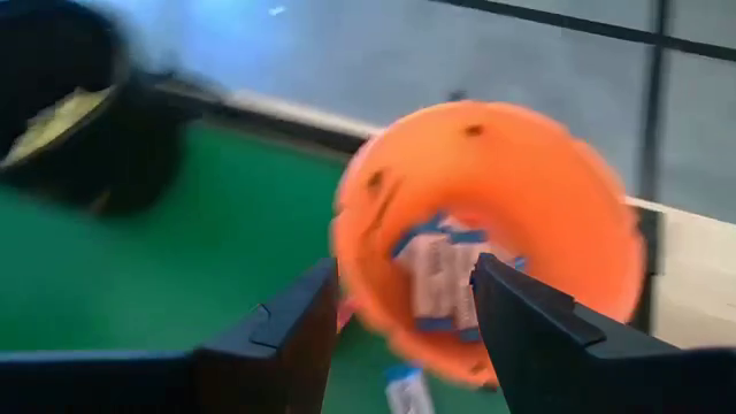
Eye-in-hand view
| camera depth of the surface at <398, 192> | 12.4 in |
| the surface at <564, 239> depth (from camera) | 10.3 in |
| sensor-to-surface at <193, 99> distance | 16.0 in |
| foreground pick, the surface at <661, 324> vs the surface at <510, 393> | the surface at <510, 393> |
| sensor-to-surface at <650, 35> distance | 60.8 in |
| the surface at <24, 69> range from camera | 13.5 in |
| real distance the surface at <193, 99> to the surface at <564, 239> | 15.3 in |
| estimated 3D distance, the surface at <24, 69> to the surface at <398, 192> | 14.4 in |
